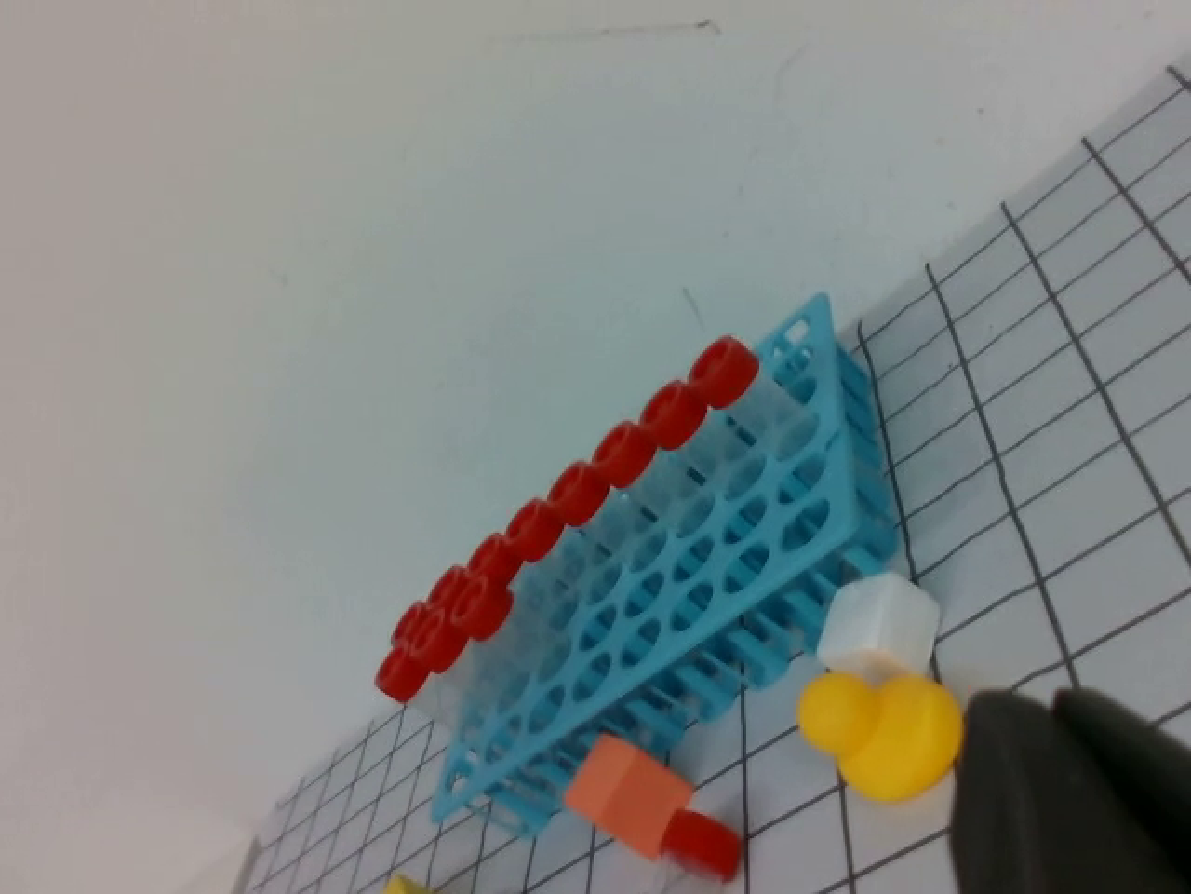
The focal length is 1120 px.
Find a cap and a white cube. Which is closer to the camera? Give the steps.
Cap: pixel (726, 367), depth ≈ 46.0 cm
White cube: pixel (883, 623), depth ≈ 40.0 cm
Comparison: 40.0 < 46.0
Closer: white cube
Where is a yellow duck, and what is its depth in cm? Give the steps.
Location: (896, 734)
Edge pixels: (876, 799), (882, 684)
Size in pixels = √((882 - 876)² + (799 - 684)²) = 115 px
True size ≈ 3.8 cm
Depth = focal length · true size / size in pixels = 1120 · 3.8 / 115 = 37.0 cm
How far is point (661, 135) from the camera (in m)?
0.58
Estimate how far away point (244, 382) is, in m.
0.70
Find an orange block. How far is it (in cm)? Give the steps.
Location: (622, 790)
Edge pixels: (606, 832), (653, 758)
Size in pixels = √((653 - 606)² + (832 - 758)²) = 88 px
True size ≈ 3.4 cm
Depth = focal length · true size / size in pixels = 1120 · 3.4 / 88 = 43.3 cm
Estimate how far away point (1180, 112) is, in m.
0.51
